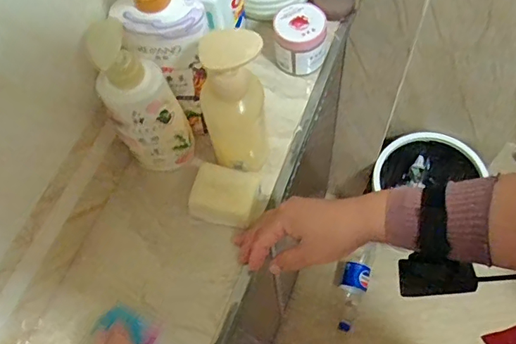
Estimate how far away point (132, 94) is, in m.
0.48
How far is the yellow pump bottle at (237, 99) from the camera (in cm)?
49.5
